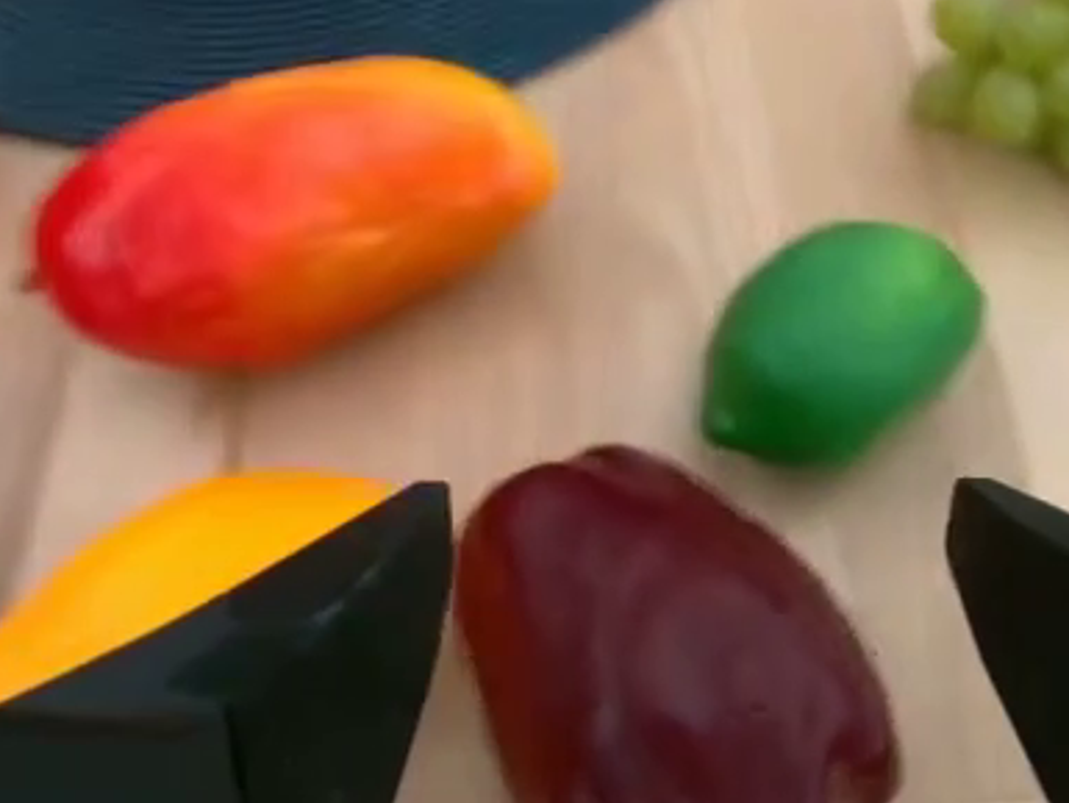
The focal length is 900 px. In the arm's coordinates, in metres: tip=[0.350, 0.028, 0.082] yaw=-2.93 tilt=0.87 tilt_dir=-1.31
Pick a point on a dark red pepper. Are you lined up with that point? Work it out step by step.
Dark red pepper: at (678, 684)
Spot straight below the gripper: (690, 593)
Offset right in the picture ≈ -0.002 m
Offset up in the picture ≈ -0.015 m
Picture right, in the arm's axes = (cos(yaw), sin(yaw)) = (cos(-2.93), sin(-2.93)) = (-0.978, -0.210)
Picture up, in the arm's axes = (-sin(yaw), cos(yaw)) = (0.210, -0.978)
Move = offset right × picture right + offset up × picture up = -0.002 × (-0.978, -0.210) + (-0.015) × (0.210, -0.978) = (-0.001, 0.015) m
Target = tip + move = (0.350, 0.028) + (-0.001, 0.015) = (0.349, 0.043) m
Distance to move = √((-0.001)² + 0.015²) = 0.015 m
Lined up (within 0.02 m)? 0.015 < 0.02, so yes
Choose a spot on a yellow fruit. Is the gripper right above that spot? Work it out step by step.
Yellow fruit: at (204, 540)
Spot straight below the gripper: (690, 593)
Offset right in the picture ≈ -0.085 m
Offset up in the picture ≈ 0.011 m
Picture right, in the arm's axes = (cos(yaw), sin(yaw)) = (cos(-2.93), sin(-2.93)) = (-0.978, -0.210)
Picture up, in the arm's axes = (-sin(yaw), cos(yaw)) = (0.210, -0.978)
Move = offset right × picture right + offset up × picture up = -0.085 × (-0.978, -0.210) + 0.011 × (0.210, -0.978) = (0.085, 0.007) m
Target = tip + move = (0.350, 0.028) + (0.085, 0.007) = (0.435, 0.035) m
Distance to move = √(0.085² + 0.007²) = 0.085 m
Lined up (within 0.02 m)? 0.085 ≥ 0.02, so no
